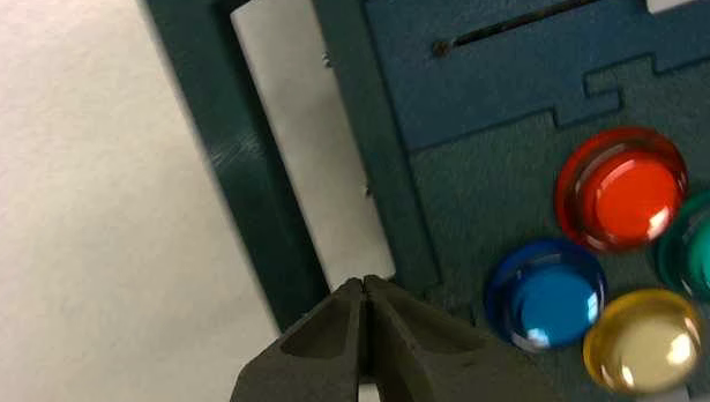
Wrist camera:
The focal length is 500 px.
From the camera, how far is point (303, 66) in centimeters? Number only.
19.7
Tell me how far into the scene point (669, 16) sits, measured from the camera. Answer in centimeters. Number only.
12.0
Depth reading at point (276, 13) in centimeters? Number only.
19.0
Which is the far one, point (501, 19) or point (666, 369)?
point (666, 369)
